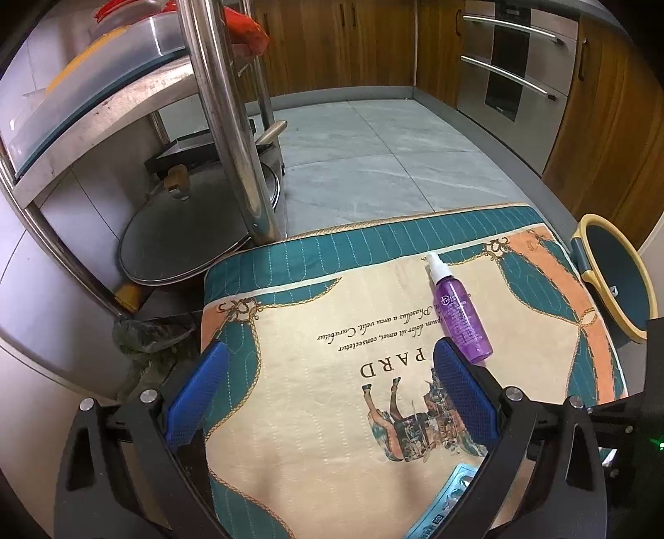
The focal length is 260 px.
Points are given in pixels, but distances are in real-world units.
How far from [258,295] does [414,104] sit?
154.7cm

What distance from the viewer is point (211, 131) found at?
186 millimetres

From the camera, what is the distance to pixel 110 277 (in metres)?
0.375

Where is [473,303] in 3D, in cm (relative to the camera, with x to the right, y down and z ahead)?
(15.6, 3.4, 24.3)

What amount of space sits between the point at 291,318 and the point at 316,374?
62 millimetres

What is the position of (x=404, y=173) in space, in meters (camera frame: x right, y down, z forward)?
(0.251, -0.327, 0.776)

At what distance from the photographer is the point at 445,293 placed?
0.230 metres

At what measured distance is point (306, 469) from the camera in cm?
16.3

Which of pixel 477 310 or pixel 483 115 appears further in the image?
pixel 483 115

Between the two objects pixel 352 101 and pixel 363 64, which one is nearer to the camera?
pixel 363 64

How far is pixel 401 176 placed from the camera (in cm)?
76.9

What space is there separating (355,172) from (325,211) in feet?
0.716

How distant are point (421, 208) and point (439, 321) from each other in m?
0.516

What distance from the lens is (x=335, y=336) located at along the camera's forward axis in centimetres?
23.7

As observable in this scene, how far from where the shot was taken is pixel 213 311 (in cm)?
25.9

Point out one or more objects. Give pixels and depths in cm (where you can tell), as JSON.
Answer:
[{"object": "quilted mat", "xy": [316, 415], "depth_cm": 19.4}, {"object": "bin", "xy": [618, 282]}, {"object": "spray bottle", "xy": [459, 307], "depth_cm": 21.7}, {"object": "steel rack", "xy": [224, 125], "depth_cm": 18.1}, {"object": "glass pan lid", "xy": [183, 232]}]

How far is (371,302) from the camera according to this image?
0.836 ft

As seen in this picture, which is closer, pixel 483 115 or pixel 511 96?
pixel 511 96
